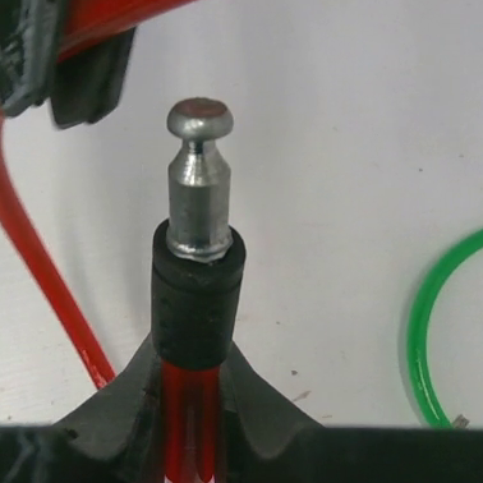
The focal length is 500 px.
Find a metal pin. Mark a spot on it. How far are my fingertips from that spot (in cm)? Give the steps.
Where the fingertips would meet: pixel (191, 342), depth ≈ 14.9 cm
Metal pin: pixel (198, 235), depth ≈ 8.1 cm
Forward = object depth - fingertip depth = 8.1 - 14.9 = -6.8 cm
Right of the fingertips ≈ 0.2 cm
Down from the fingertips ≈ -2.5 cm
Distance = √(forward² + right² + down²) = √((-6.8)² + 0.2² + (-2.5)²) = 7.2 cm
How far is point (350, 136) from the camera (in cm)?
37.4
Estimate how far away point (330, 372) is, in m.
0.339
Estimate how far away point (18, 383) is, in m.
0.328
